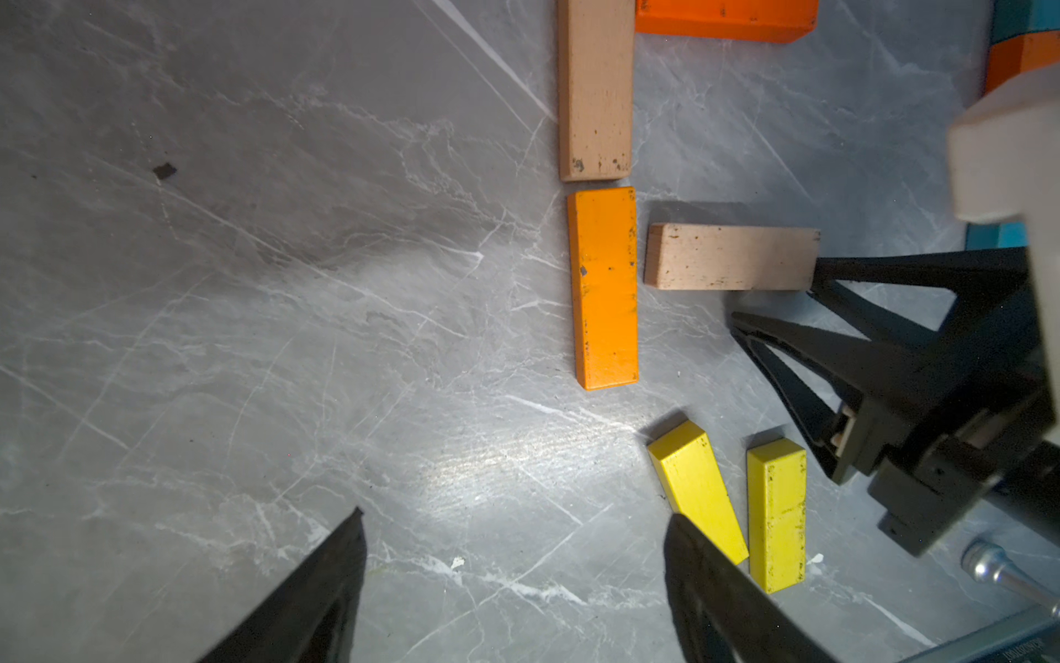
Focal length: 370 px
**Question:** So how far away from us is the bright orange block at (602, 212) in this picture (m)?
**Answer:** 0.163

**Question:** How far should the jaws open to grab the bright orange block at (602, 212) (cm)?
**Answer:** 3.0

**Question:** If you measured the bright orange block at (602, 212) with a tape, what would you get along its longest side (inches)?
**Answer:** 3.4

